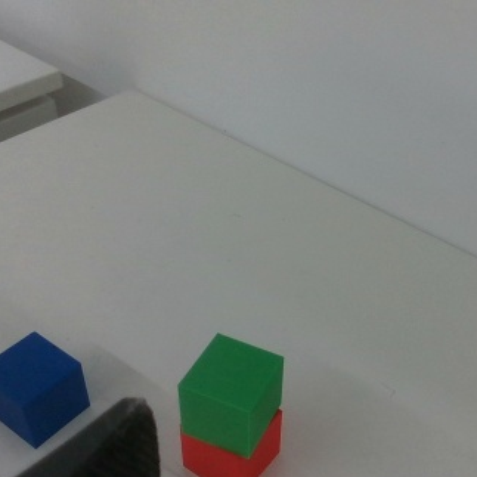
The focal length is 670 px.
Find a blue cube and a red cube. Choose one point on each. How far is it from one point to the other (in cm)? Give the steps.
Blue cube: pixel (30, 378), depth ≈ 46.6 cm
Red cube: pixel (231, 471), depth ≈ 45.2 cm
Difference across the image ≈ 15.4 cm
Depth difference = 46.6 - 45.2 = 1.4 cm
Distance = √(difference across the image² + depth difference²) = √(15.4² + 1.4²) = 15.5 cm
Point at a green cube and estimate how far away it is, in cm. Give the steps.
Position in the image: (231, 384)
Edges: (210, 444), (248, 344)
Span in the image = √((248 - 210)² + (444 - 344)²) = 107 px
Physical span ≈ 6.9 cm
Depth = focal length · physical span / span in the image = 670 · 6.9 / 107 = 43.2 cm
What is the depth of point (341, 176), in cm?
75.4
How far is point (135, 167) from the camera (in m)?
0.737
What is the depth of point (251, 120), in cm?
79.8
